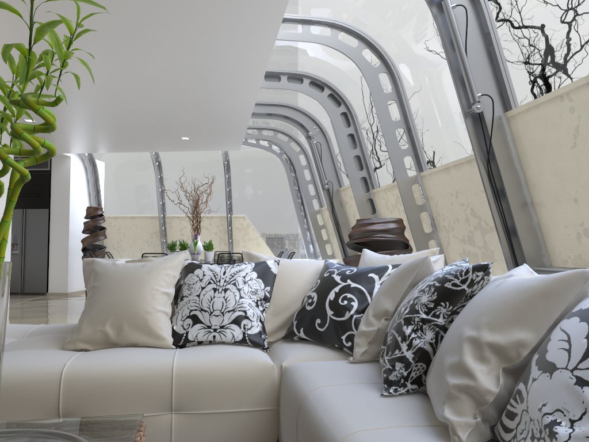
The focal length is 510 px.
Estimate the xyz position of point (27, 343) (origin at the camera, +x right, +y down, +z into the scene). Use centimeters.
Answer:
(-138, 64, 264)

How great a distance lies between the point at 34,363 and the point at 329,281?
141cm

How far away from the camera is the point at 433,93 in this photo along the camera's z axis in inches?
180

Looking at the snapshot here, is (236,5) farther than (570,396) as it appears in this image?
Yes

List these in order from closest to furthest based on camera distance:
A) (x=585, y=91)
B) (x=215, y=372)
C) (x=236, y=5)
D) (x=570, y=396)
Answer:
(x=570, y=396) → (x=215, y=372) → (x=585, y=91) → (x=236, y=5)

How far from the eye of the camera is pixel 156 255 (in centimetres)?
1193

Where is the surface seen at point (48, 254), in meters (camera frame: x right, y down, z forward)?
(-5.13, 0.69, 10.62)

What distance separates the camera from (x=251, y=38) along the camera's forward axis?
4.70 metres

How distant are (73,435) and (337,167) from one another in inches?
272

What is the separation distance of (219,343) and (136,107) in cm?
524

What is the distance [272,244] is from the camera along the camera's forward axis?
11727mm

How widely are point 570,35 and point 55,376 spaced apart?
126 inches

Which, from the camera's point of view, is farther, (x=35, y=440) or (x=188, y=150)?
(x=188, y=150)

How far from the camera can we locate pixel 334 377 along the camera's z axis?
1946 millimetres

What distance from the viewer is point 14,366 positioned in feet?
7.15

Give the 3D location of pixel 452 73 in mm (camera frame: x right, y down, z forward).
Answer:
(1133, -1055, 3648)

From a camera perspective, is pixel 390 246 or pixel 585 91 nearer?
pixel 585 91

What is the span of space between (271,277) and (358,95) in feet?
13.2

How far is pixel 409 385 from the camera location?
1691mm

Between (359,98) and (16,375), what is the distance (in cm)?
510

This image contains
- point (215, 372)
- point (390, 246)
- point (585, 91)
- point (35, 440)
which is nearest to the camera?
point (35, 440)

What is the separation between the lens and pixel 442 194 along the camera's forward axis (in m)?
4.82

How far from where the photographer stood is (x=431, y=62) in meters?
4.47
